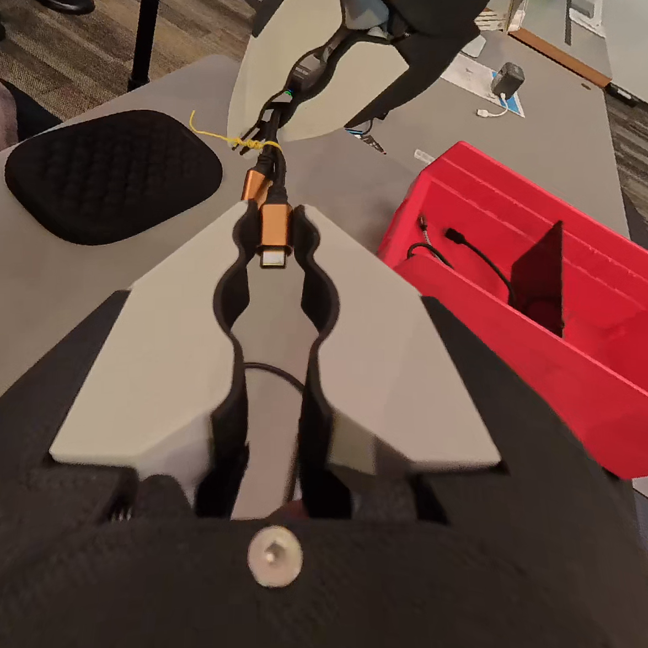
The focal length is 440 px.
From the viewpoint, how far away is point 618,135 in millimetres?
3531

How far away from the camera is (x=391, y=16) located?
187mm

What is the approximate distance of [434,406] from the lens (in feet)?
0.252

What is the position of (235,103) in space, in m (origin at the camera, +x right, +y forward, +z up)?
(-0.044, 0.201, 0.111)

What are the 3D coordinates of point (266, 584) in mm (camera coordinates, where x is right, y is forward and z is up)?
(-7, 53, -27)

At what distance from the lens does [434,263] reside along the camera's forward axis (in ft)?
1.106

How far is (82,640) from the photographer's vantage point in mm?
47

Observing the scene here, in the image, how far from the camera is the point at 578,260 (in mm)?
517

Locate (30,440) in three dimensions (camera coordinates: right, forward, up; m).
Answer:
(-0.044, 0.065, -0.016)

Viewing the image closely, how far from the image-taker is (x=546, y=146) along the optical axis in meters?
0.992

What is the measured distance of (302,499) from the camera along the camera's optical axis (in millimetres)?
308

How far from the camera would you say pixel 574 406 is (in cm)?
40.1
